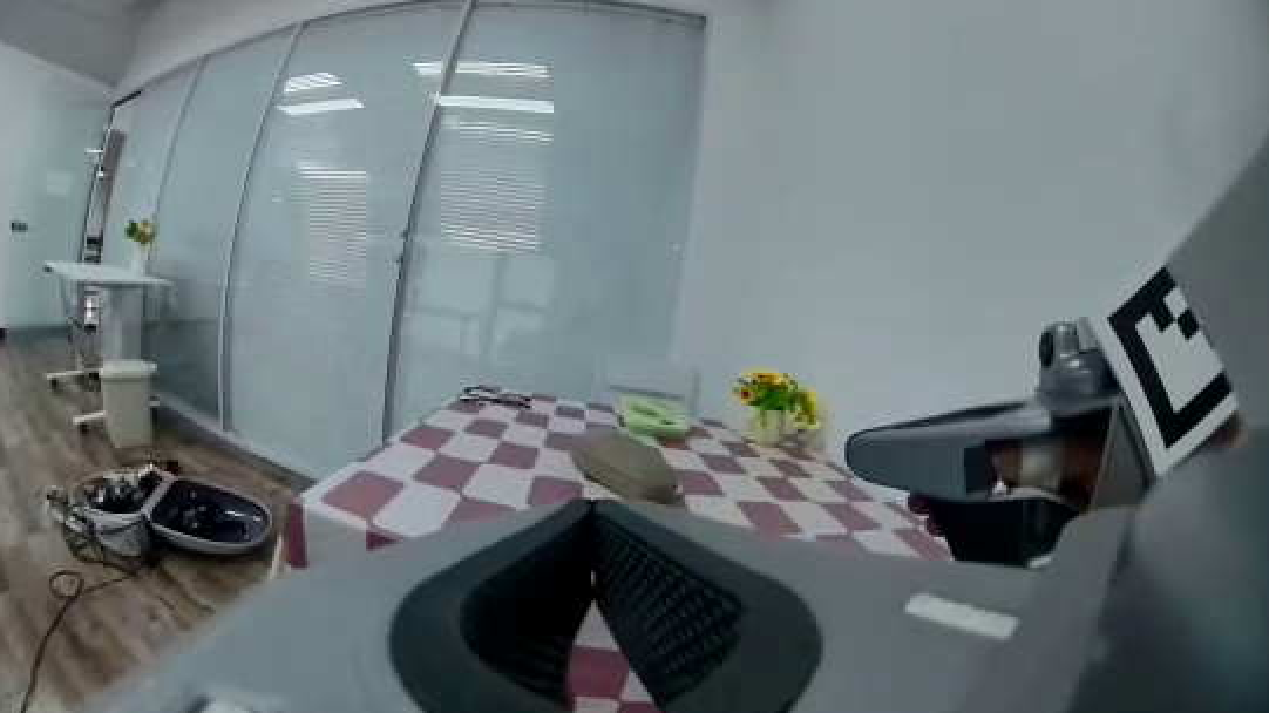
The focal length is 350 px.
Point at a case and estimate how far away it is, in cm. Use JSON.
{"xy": [627, 463], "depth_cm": 41.9}
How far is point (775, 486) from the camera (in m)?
0.494
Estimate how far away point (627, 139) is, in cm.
127.0
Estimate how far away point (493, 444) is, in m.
0.513
